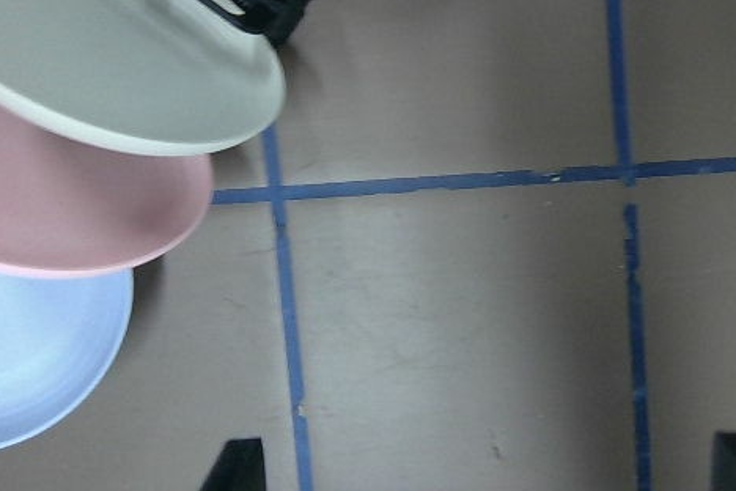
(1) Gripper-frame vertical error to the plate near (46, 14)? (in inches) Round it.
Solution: It's 5 in up.
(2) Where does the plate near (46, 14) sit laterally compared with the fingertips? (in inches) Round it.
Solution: Estimate: 9 in left.
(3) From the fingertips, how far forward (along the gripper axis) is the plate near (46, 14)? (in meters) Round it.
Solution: It's 0.24 m.
